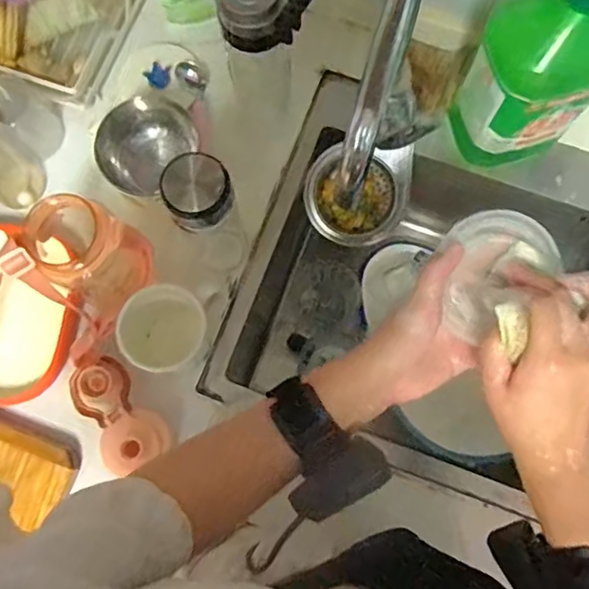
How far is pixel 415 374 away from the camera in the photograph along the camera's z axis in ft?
1.34

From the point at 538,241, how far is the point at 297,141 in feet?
1.25

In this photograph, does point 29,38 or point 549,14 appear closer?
point 549,14

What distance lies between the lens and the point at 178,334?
68.4 centimetres

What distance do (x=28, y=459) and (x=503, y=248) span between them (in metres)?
0.53

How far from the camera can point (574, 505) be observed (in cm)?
36.6

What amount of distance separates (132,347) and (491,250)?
43.0 cm

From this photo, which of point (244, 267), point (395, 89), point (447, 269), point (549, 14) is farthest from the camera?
point (244, 267)

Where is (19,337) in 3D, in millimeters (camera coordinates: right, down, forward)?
(-315, 49, 656)

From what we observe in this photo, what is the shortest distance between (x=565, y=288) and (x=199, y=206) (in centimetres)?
29.9

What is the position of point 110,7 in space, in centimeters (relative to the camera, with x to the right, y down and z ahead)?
(-23.1, -36.2, 72.2)

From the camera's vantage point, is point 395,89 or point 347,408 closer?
point 347,408

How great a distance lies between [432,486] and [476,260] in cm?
33.2

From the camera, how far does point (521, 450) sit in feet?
1.23

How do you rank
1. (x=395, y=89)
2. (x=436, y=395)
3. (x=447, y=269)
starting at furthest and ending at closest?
(x=436, y=395) → (x=395, y=89) → (x=447, y=269)

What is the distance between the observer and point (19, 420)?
651mm

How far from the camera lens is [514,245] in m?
0.42

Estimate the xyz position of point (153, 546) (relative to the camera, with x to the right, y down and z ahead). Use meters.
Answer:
(-0.091, 0.162, 0.370)

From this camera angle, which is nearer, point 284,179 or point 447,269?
point 447,269

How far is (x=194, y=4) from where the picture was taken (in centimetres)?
70.1

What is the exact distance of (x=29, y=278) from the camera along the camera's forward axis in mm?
526

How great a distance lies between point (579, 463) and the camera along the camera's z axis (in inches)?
14.67

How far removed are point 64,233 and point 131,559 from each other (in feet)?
1.45
